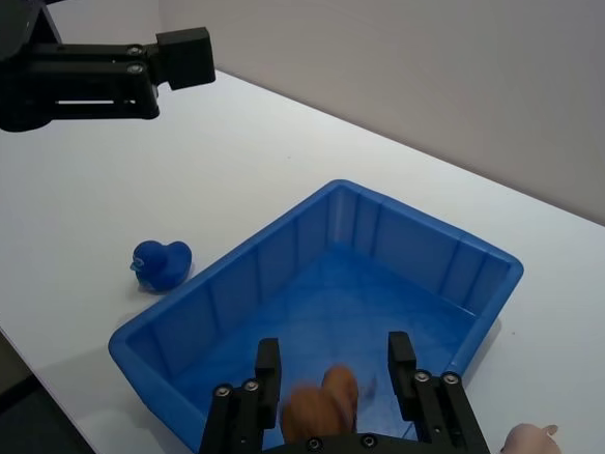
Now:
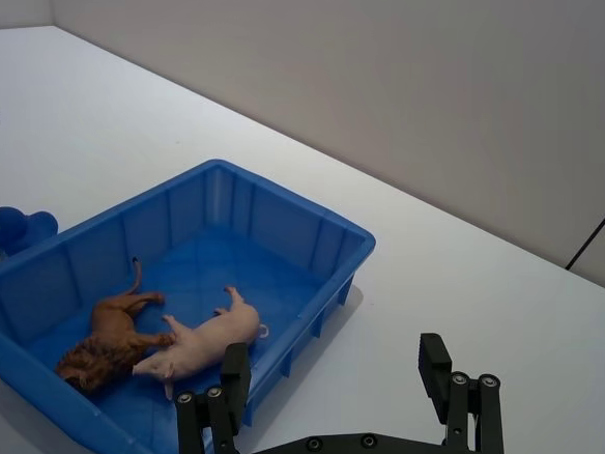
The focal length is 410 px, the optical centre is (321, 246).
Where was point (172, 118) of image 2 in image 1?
[282, 132]
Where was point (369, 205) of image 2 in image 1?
[495, 215]
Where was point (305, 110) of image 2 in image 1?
[417, 113]
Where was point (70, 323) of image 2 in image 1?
[212, 354]
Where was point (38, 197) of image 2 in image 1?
[171, 223]
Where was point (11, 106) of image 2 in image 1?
[141, 134]
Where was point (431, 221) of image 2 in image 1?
[570, 231]
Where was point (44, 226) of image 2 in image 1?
[181, 257]
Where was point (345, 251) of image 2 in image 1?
[485, 276]
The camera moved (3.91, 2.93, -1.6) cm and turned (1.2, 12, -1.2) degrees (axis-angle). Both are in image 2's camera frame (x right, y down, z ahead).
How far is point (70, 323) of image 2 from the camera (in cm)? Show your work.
Same point in image 1: (212, 354)
Lens distortion: small
With the camera's turn undone = (212, 354) rotated by (-1.2, -12, 1.2) degrees = (109, 369)
Shift in y = 369 - 323 = 46 px
Pixels from centre = 369 - 246 = 123 px
Depth = (focal length · move down - pixels from centre · move ahead) / shift = (410 · 2.93 - 123 · (-1.6)) / 46 = (1201.3 - (-196.8)) / 46 = 1398.1 / 46 = 30.4 cm
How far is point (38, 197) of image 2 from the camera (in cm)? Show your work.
Same point in image 1: (171, 223)
Lens distortion: small
With the camera's turn undone = (171, 223) rotated by (-1.2, -12, 1.2) degrees = (65, 225)
Shift in y = 225 - 197 = 28 px
Pixels from centre = 225 - 246 = -21 px
Depth = (focal length · move down - pixels from centre · move ahead) / shift = (410 · 2.93 - (-21) · (-1.6)) / 28 = (1201.3 - 33.6) / 28 = 1167.7 / 28 = 41.7 cm
